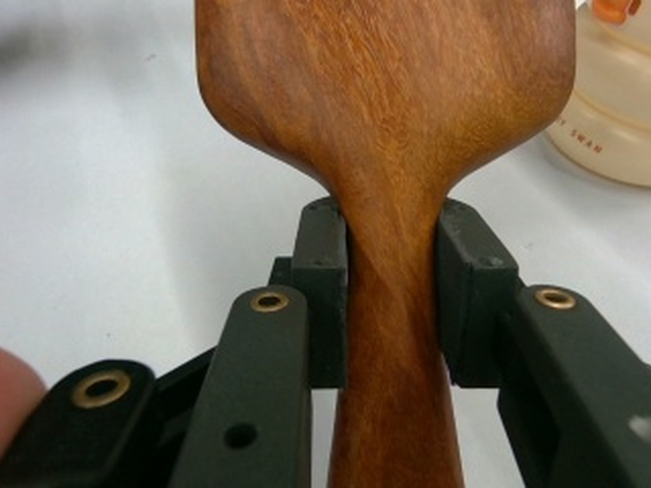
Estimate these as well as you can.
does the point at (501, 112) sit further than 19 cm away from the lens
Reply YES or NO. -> NO
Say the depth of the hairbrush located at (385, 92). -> Roughly 9.2 cm from the viewpoint.
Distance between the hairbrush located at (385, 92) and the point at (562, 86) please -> Close to 4.0 cm.
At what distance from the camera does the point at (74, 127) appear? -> Approximately 26.8 cm.
